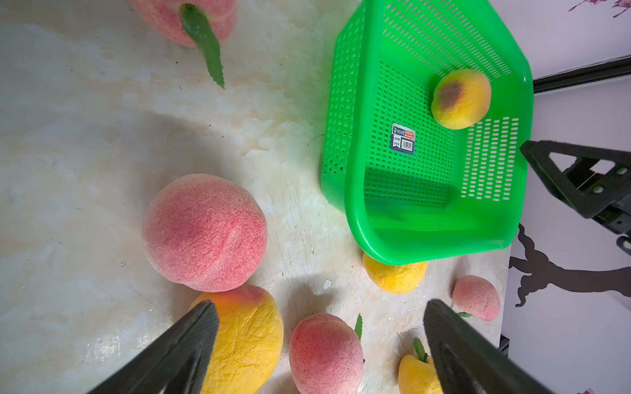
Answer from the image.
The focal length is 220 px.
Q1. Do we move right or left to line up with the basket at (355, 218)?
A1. Right

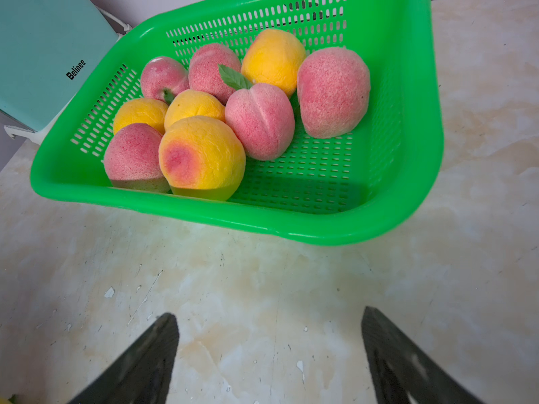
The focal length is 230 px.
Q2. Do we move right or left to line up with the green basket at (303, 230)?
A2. Right

